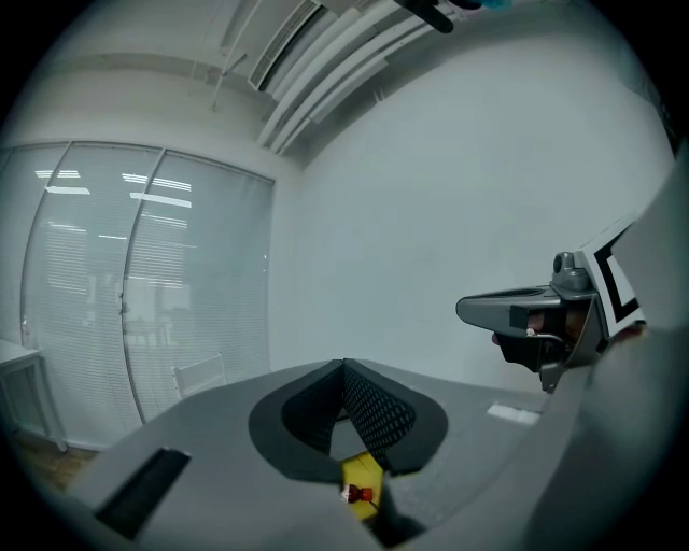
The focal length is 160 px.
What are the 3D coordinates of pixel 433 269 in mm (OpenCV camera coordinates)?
(374, -25, 636)

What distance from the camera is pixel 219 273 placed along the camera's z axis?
3.428 feet

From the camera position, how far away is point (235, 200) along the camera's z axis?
3.803ft

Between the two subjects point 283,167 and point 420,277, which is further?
point 283,167

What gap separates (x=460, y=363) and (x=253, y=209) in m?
1.737

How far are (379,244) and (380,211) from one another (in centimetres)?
19.3

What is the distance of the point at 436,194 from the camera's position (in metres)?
0.634

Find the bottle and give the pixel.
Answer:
[360, 494]

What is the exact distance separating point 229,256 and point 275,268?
1.253ft

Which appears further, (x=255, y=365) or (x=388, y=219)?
(x=255, y=365)

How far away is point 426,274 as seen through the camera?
0.655 metres

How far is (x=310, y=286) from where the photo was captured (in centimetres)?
125.8

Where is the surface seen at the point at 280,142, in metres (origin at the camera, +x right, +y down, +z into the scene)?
(-0.647, -1.347, 1.311)

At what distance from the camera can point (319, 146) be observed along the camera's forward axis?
1452 millimetres

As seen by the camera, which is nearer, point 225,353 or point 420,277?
point 420,277

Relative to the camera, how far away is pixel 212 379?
0.675 m

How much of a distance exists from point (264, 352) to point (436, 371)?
1.247 m

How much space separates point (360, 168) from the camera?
993 mm
